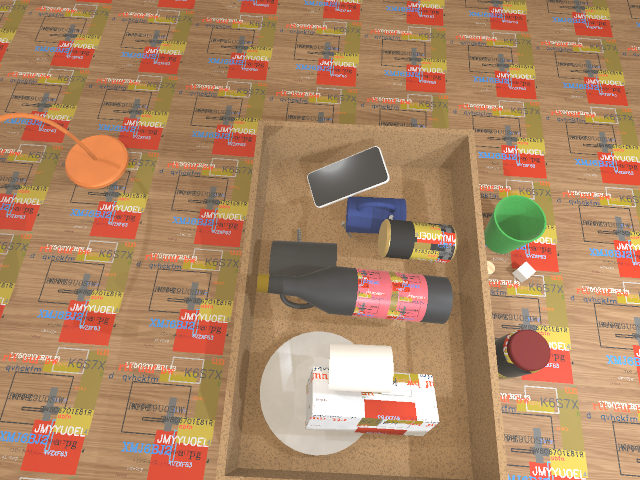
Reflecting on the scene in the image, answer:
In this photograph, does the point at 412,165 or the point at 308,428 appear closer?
the point at 308,428

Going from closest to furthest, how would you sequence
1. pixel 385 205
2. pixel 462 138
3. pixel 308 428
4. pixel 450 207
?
pixel 308 428
pixel 385 205
pixel 462 138
pixel 450 207

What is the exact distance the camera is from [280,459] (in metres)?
0.726

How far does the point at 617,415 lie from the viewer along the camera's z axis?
76.1 centimetres

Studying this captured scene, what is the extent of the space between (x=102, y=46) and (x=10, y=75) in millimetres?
211

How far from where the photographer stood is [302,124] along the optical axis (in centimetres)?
83.3

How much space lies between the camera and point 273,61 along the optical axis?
104.3cm

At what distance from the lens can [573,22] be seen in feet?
3.613

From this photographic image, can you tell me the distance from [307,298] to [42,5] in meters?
1.024

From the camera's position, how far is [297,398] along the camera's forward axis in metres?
0.758

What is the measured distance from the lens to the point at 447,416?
75.4 cm

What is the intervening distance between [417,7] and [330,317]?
0.808 metres

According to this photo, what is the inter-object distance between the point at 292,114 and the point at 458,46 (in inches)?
17.24

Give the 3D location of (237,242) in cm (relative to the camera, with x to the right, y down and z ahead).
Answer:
(-16.0, 0.5, 87.2)

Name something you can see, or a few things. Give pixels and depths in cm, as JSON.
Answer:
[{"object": "can", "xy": [417, 241], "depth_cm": 74.5}, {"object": "box", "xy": [372, 408], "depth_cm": 65.9}]

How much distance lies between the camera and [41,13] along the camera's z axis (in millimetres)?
1092

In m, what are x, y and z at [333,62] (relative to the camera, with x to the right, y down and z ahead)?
(0.031, -0.412, 1.044)

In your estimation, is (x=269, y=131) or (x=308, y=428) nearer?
(x=308, y=428)
